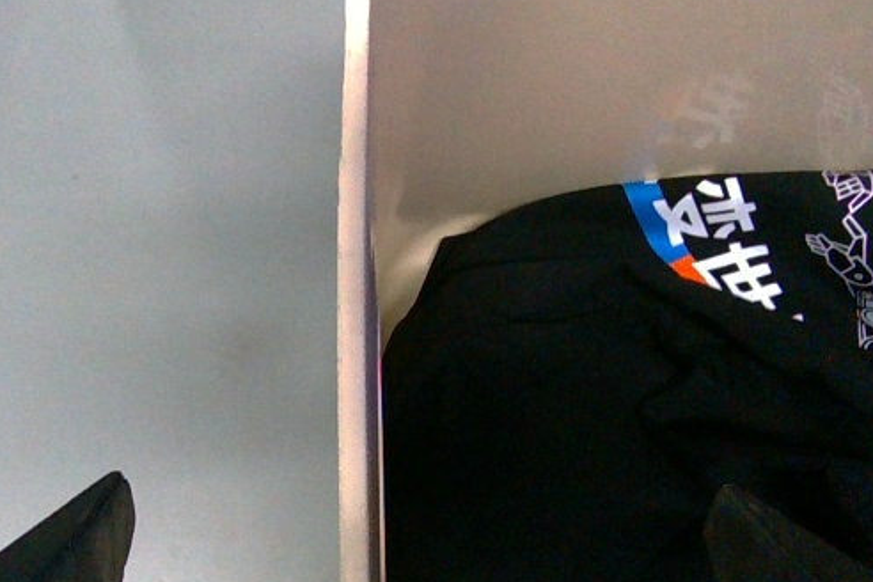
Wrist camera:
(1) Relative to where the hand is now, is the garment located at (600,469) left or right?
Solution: Right.
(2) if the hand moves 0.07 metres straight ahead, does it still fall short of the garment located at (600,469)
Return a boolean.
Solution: True
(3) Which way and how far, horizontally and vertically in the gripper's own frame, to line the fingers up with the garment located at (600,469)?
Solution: Right: 0.080 metres / down: 0.092 metres.
